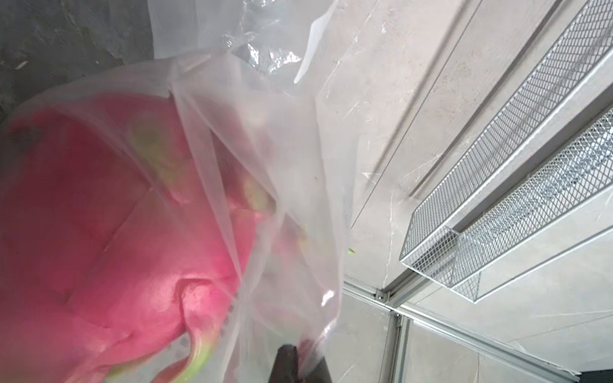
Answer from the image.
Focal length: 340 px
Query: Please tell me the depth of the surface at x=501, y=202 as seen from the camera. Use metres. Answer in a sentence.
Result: The surface at x=501, y=202 lies at roughly 0.51 m from the camera.
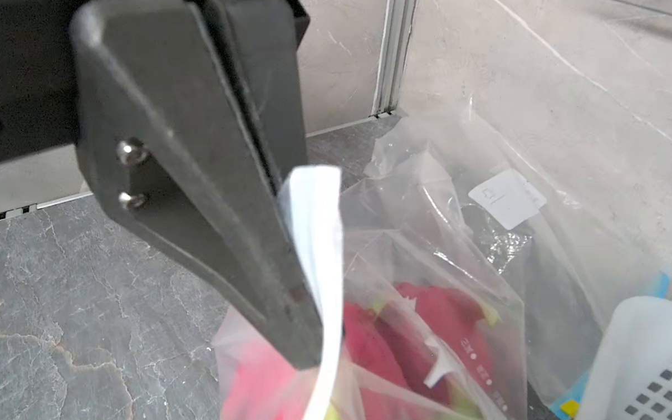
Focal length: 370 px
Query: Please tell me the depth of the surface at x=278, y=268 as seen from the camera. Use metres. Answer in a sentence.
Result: The surface at x=278, y=268 lies at roughly 0.08 m from the camera.
